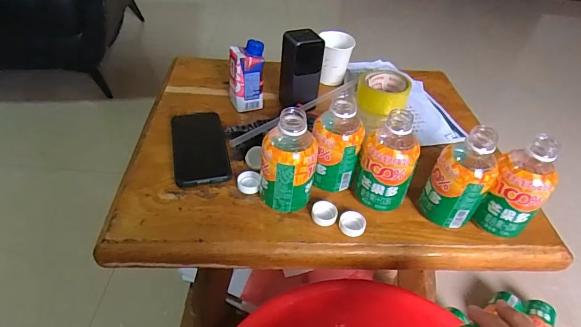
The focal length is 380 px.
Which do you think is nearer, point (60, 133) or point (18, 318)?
point (18, 318)

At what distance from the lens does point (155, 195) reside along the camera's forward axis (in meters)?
0.498

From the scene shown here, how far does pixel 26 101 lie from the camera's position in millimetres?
1404

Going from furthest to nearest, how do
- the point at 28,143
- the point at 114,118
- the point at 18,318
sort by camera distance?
the point at 114,118, the point at 28,143, the point at 18,318

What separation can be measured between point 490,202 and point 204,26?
2.058 m

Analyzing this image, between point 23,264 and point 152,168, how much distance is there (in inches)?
25.21

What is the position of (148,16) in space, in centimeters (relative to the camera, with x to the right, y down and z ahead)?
(-76.3, -78.6, 206.0)

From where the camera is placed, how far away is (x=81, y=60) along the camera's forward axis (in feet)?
4.617

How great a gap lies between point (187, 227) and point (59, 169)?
0.858 meters

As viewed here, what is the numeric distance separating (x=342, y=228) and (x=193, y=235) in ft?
0.602

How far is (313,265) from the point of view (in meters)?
0.467

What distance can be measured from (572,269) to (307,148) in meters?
1.055

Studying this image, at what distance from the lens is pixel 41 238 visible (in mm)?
976

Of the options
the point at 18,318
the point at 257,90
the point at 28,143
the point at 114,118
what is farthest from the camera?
the point at 114,118

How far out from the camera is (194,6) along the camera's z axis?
2.144 meters

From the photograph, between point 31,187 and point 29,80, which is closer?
point 31,187

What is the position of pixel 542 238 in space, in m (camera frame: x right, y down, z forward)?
(0.328, 0.098, 0.501)

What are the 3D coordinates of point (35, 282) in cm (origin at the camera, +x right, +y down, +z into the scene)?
(-59.8, 27.8, 90.1)

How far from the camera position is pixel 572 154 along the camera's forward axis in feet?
4.599

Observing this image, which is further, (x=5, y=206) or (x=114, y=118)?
(x=114, y=118)

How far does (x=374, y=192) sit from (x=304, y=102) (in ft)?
0.768

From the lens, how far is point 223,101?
678mm

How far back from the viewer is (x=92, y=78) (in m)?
1.446
